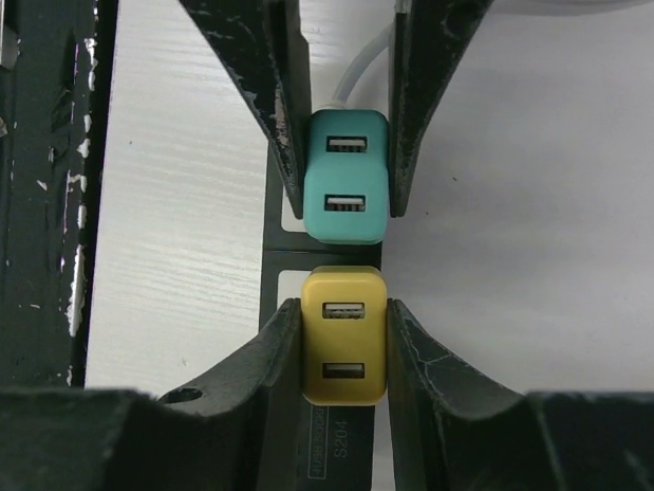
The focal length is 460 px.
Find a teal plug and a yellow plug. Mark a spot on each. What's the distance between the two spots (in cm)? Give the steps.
Teal plug: pixel (347, 174), depth ~ 13.8 cm
Yellow plug: pixel (343, 290), depth ~ 13.3 cm
Gap in the image plane ~ 3.5 cm
Depth gap = 13.8 - 13.3 = 0.5 cm
Distance = sqrt(gap in the image plane**2 + depth gap**2) = sqrt(3.5**2 + 0.5**2) = 3.5 cm
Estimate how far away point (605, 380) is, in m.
0.220
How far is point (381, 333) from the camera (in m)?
0.134
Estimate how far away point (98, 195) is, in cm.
22.8
